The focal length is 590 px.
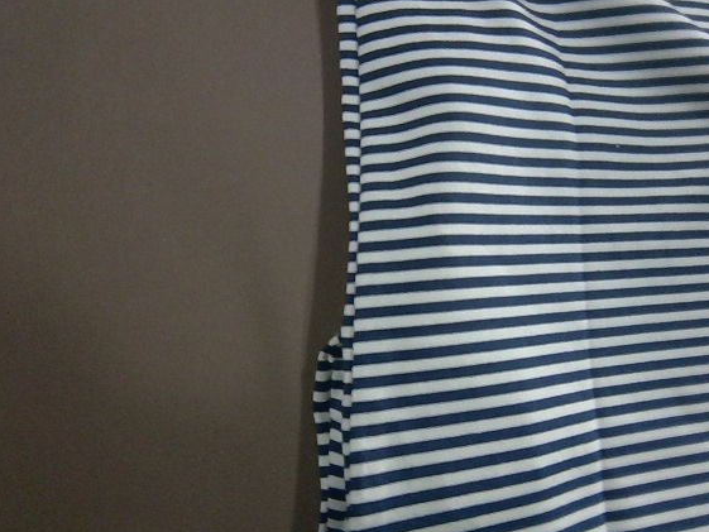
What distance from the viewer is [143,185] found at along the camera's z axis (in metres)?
0.183

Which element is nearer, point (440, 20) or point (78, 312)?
point (78, 312)

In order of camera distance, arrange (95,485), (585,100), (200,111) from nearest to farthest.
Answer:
(95,485), (200,111), (585,100)

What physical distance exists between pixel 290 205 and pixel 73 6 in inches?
3.68

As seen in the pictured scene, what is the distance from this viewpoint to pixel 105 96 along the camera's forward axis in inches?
7.30

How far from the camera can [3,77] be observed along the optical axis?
180 mm

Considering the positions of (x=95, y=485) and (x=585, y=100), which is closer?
(x=95, y=485)

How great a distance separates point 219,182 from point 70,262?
50mm

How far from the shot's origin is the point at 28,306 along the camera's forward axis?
6.72 inches

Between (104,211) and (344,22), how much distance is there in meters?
0.102

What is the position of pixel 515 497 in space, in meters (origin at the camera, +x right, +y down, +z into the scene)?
(0.049, 0.071, 0.180)

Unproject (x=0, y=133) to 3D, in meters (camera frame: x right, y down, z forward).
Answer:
(-0.106, -0.040, 0.177)

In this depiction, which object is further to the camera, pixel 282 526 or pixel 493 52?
pixel 493 52

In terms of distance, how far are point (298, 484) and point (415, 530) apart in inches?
1.43

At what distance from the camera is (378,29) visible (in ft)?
0.661

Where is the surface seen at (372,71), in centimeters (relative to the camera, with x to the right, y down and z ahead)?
(0.6, -6.6, 20.0)

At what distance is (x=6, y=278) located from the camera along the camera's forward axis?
0.171 metres

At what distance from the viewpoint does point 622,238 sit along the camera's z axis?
0.698ft

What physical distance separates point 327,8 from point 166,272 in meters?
0.108

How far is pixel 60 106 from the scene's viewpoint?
7.17 inches

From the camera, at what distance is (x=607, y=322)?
0.206 m

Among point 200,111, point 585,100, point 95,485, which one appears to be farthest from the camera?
point 585,100

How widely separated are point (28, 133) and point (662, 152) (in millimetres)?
221
